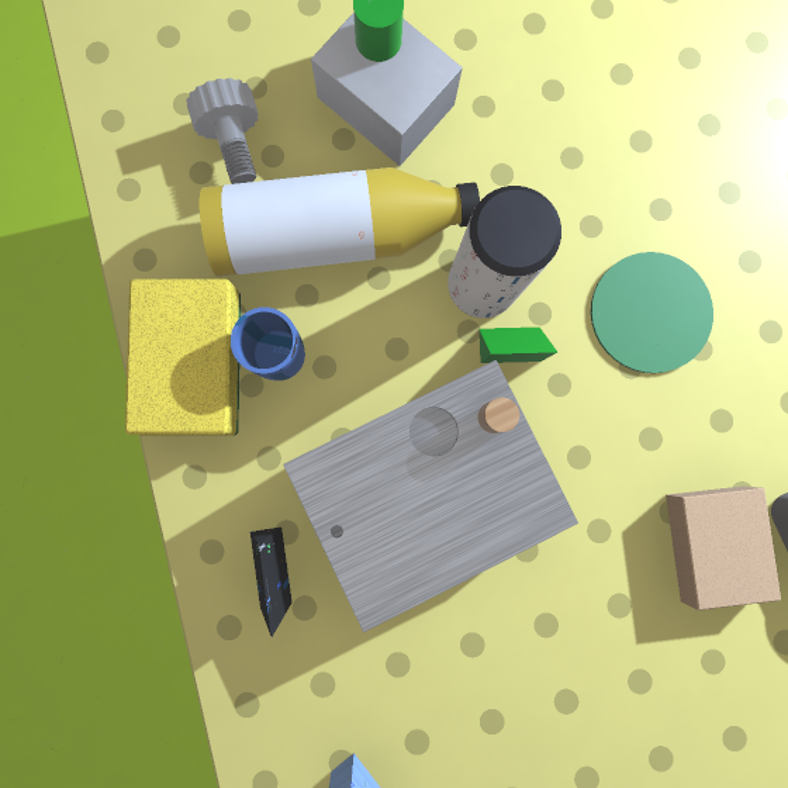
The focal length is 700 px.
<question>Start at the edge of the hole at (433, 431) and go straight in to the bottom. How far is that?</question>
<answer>Roughly 0.8 centimetres</answer>
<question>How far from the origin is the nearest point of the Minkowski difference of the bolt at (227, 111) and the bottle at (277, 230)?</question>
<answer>Roughly 0.6 centimetres</answer>
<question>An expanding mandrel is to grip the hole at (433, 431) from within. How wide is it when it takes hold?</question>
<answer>Roughly 3.2 centimetres</answer>
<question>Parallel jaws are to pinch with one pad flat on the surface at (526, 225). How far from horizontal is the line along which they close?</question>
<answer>Roughly 90 deg</answer>
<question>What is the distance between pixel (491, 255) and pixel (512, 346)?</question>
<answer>Roughly 10.8 centimetres</answer>
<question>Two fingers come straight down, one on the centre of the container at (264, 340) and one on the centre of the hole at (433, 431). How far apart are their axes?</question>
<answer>Roughly 12.5 centimetres</answer>
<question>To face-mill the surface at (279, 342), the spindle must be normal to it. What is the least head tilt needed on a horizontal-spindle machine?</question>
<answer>Roughly 90 deg</answer>
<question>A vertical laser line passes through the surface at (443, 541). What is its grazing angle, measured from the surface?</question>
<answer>Roughly 90 deg</answer>
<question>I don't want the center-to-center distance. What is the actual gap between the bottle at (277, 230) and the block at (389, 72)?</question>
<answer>Roughly 1.7 centimetres</answer>
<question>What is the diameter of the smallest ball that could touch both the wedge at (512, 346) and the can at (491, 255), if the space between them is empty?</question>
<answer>Roughly 0.8 centimetres</answer>
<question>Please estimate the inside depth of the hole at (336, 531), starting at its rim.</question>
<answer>Roughly 1.0 centimetres</answer>
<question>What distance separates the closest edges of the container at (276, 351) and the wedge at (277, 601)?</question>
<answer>Roughly 10.5 centimetres</answer>
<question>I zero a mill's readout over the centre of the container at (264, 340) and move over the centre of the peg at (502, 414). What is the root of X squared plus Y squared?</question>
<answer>Roughly 15.8 centimetres</answer>
